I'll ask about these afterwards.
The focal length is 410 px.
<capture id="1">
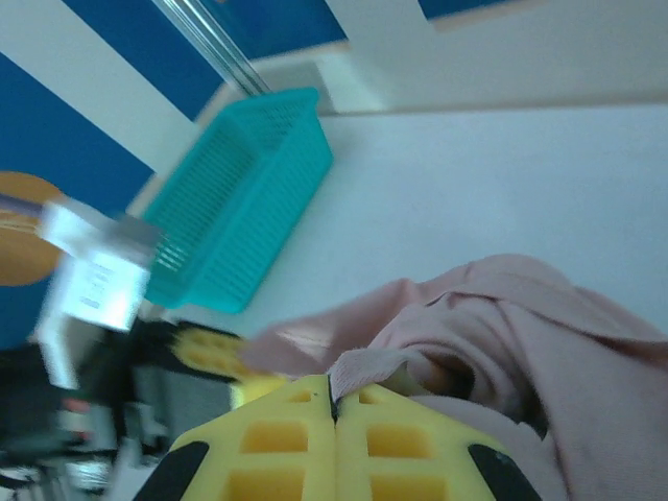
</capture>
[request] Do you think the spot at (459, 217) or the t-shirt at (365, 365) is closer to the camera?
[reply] The t-shirt at (365, 365), by the look of it.
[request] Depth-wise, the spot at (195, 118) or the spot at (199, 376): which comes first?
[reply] the spot at (199, 376)
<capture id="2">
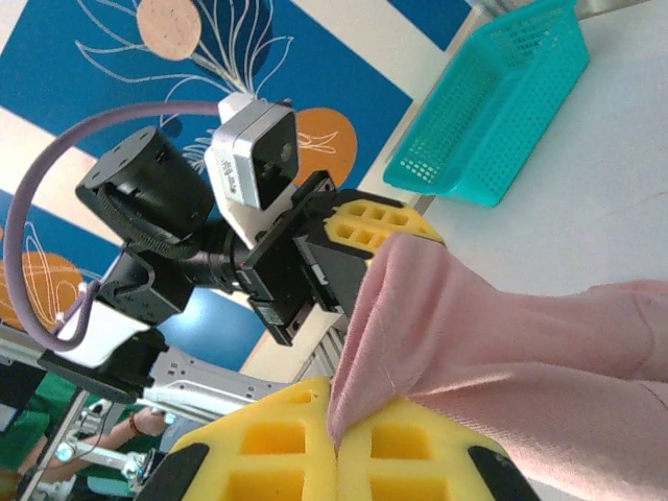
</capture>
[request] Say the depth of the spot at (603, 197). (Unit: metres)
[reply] About 0.49 m.
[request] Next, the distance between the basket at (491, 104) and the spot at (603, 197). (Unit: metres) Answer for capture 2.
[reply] Looks like 0.38 m.
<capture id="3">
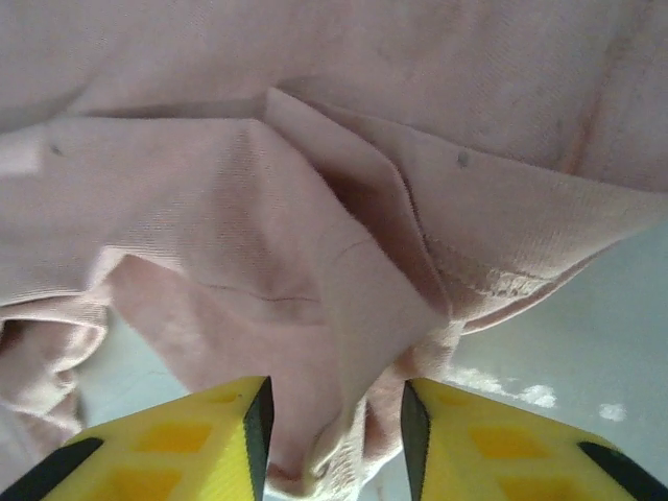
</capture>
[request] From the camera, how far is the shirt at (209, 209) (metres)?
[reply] About 0.11 m.
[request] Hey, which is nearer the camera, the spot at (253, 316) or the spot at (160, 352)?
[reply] It looks like the spot at (253, 316) is nearer.
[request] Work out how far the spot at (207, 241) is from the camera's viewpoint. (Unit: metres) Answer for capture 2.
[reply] 0.28 m or so.
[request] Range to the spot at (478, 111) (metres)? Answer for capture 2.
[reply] 0.81 m from the camera.
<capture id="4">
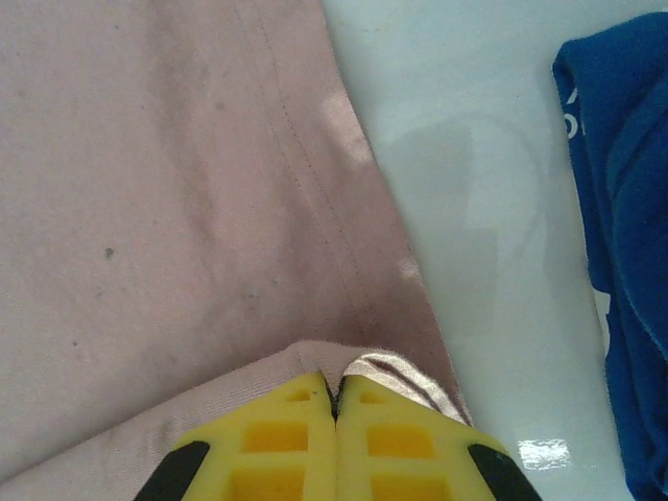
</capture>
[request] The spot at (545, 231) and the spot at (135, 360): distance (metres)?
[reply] Around 0.16 m, point to point.
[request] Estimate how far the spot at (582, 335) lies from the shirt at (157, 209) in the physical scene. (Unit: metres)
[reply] My estimate is 0.15 m.
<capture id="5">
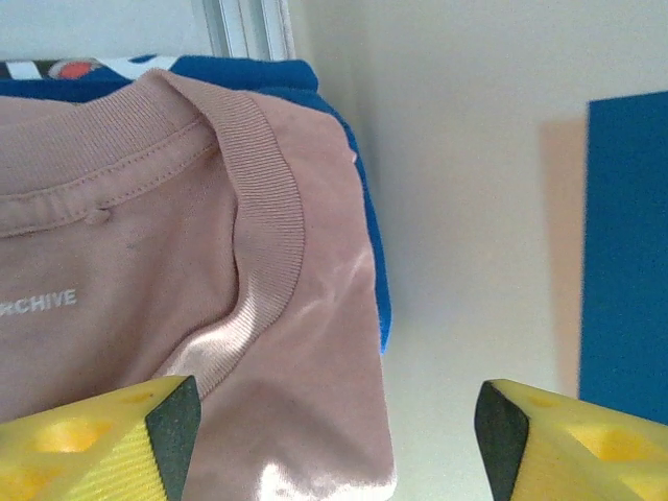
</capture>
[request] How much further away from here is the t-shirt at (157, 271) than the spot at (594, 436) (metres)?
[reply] Depth difference is 0.06 m.
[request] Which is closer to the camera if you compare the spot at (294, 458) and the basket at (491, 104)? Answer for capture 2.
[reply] The spot at (294, 458) is nearer.
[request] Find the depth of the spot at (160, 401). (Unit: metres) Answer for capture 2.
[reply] 0.53 m from the camera.
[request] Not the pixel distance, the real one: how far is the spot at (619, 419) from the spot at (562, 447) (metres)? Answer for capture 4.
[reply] About 0.02 m, straight-line.
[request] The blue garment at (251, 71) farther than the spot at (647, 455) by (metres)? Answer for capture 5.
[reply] About 0.11 m further away.
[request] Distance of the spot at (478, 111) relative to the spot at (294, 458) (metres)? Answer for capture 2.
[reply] It's about 0.86 m.
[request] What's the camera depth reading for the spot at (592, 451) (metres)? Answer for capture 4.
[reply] Roughly 0.14 m.
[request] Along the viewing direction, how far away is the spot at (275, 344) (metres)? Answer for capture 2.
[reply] Depth: 0.89 m.
